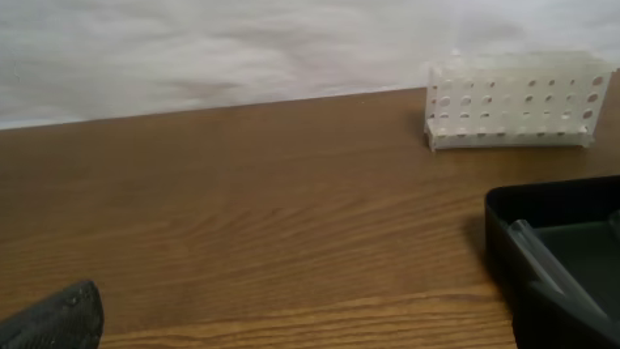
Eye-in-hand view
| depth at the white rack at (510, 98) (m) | 0.46 |
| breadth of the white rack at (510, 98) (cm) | 10 |
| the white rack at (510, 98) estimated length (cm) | 19 |
